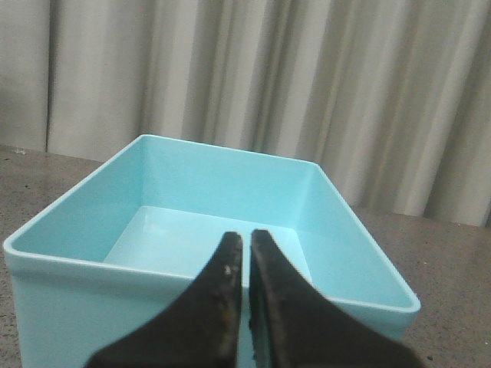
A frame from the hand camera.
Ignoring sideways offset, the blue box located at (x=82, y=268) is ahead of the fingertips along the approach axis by 3.0in.
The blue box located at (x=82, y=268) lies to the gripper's left.
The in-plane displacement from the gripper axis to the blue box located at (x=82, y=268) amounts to 3.4in to the left and 1.9in down.
